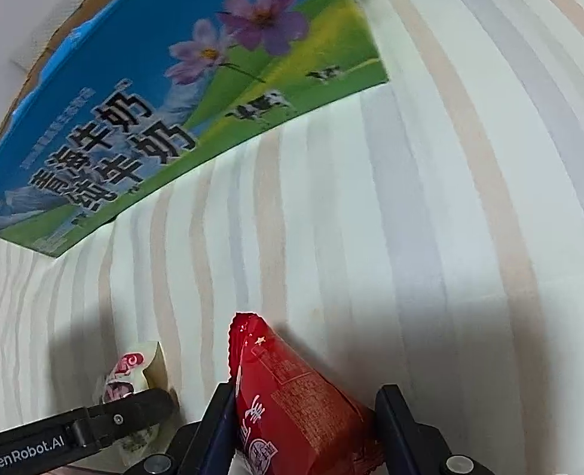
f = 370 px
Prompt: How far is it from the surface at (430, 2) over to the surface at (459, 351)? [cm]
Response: About 21.1 centimeters.

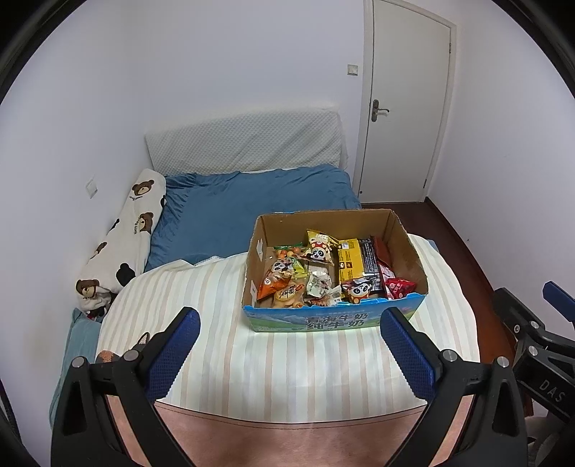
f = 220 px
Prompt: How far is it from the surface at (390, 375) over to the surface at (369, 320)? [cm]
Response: About 12.3 centimeters.

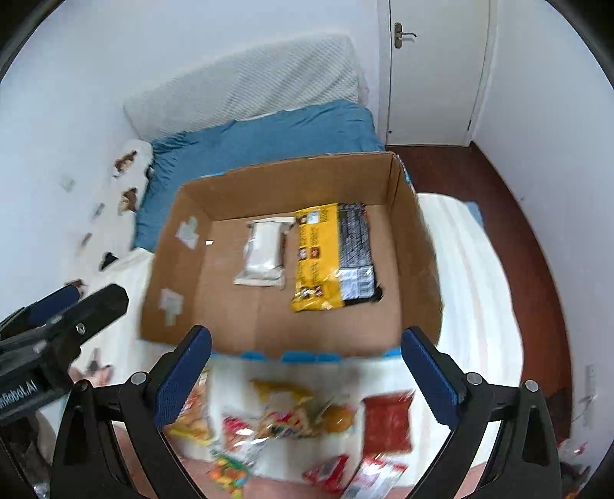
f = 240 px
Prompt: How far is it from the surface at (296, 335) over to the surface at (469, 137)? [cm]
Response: About 218.3 centimeters.

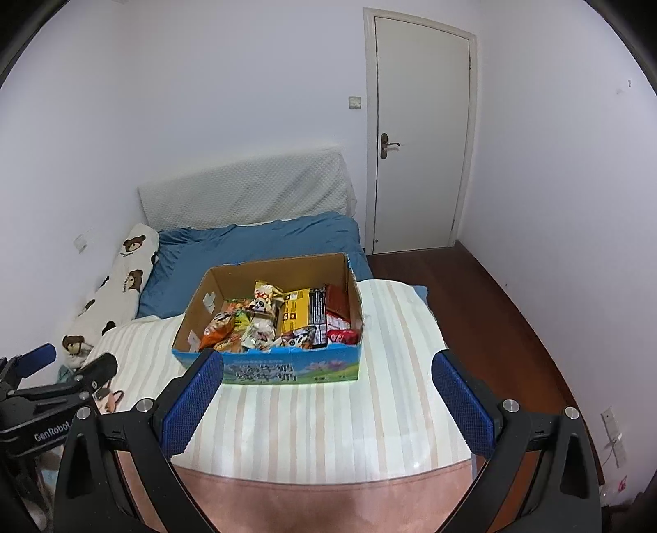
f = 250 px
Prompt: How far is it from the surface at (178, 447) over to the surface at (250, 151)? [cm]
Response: About 179.6 centimeters.

